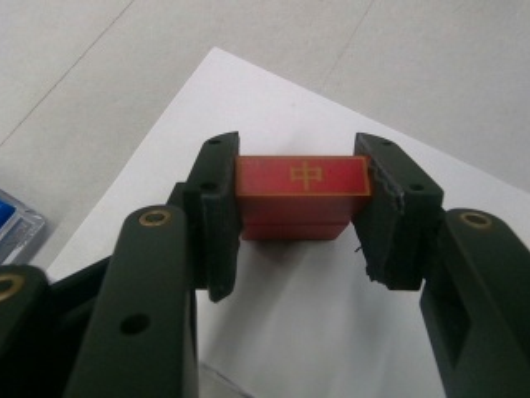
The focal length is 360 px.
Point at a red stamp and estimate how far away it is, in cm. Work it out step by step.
Position in the image: (302, 198)
Opposite edges: (239, 198), (366, 198)
Size in the image = 366 - 239 = 127 px
Real size ~ 3.3 cm
Distance from the camera = focal length * real size / size in the image = 360 * 3.3 / 127 = 9.4 cm
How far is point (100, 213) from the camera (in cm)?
12.3
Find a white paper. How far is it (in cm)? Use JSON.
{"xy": [491, 203], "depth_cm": 13.2}
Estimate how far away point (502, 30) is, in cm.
16.1
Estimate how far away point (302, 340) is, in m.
0.112
